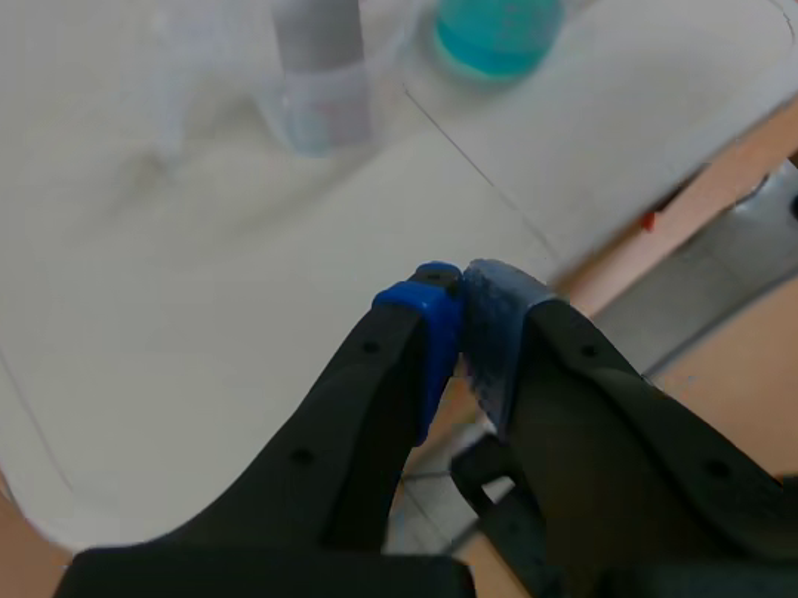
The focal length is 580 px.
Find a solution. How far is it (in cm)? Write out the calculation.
Location: (495, 21)
Endpoints: (438, 11), (555, 36)
Span in the image = √((555 - 438)² + (36 - 11)²) = 120 px
Actual span ≈ 7.1 cm
Distance from the camera = focal length × actual span / span in the image = 580 × 7.1 / 120 = 34.3 cm
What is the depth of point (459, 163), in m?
0.328
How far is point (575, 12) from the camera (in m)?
0.380
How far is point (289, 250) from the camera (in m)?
0.298
